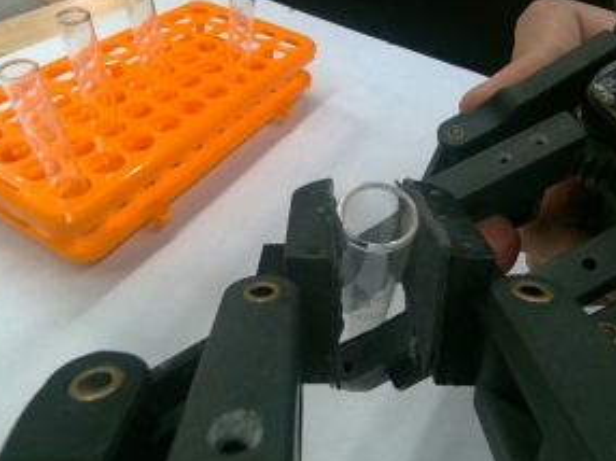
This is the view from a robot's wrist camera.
- Would taping a card over the left half of the image leave the tube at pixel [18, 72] mostly uncovered? Answer in JSON.
- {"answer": "no"}
- Which way does the tube travel if it's shoved inward, toward the photo's middle, right or left? Answer in JSON.
- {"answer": "right"}
- Hit the orange plastic rack at pixel [192, 108] from its right side, as seen in the image: would it move toward the picture's middle? Answer in JSON.
- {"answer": "no"}
